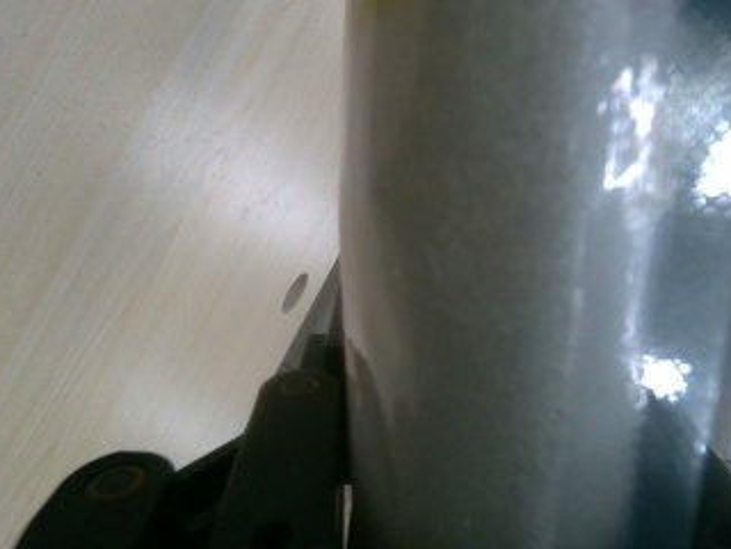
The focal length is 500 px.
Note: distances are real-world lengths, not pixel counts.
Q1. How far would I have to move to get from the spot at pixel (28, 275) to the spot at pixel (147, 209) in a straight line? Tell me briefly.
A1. Roughly 68 mm in a straight line.

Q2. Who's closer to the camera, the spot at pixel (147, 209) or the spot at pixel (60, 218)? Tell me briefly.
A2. The spot at pixel (60, 218), I think.

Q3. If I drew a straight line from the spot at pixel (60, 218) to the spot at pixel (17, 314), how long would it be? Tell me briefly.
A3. Approximately 47 mm.

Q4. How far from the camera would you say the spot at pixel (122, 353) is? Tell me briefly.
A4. 314 mm or so.

